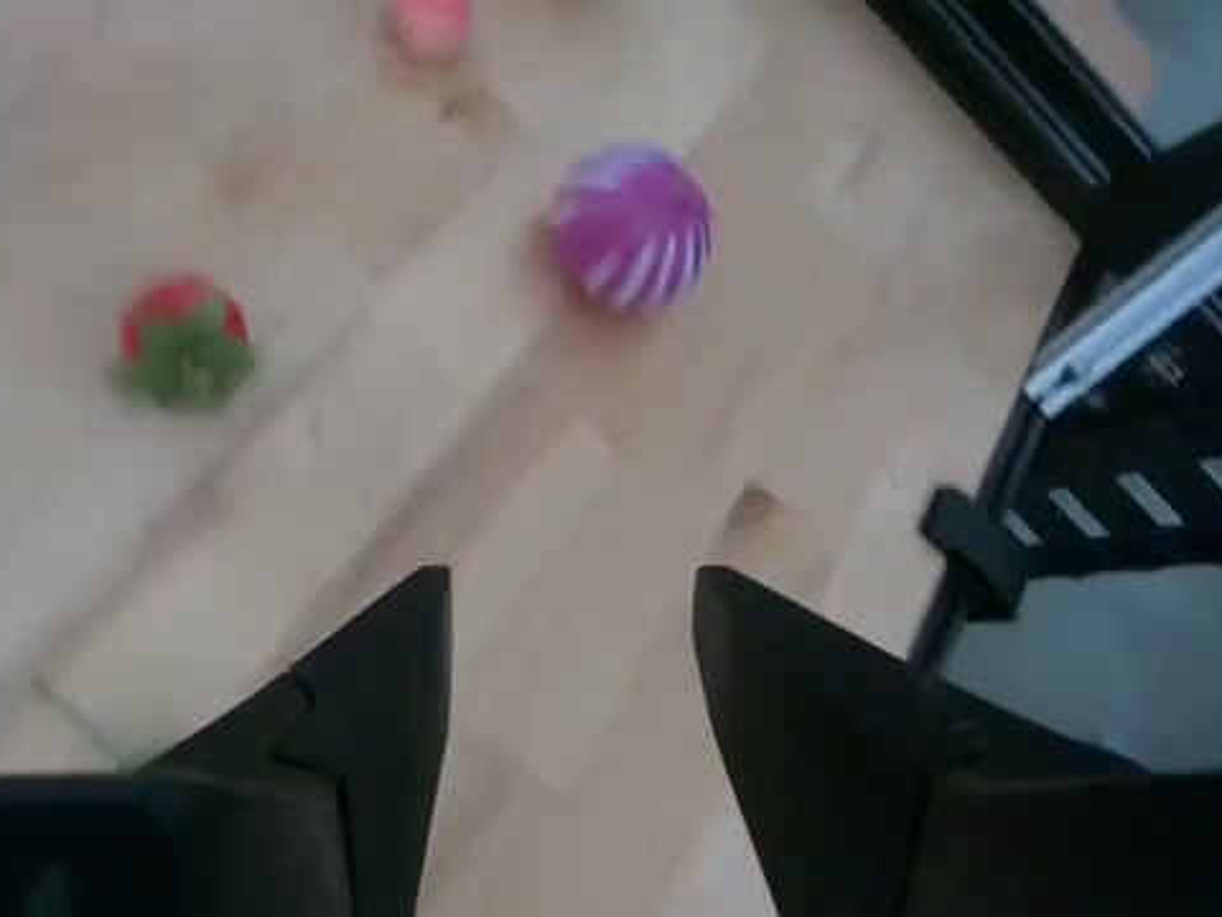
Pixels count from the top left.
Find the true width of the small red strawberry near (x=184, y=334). I'd put it at 31 mm.
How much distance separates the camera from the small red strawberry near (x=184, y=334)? That's 204 mm.
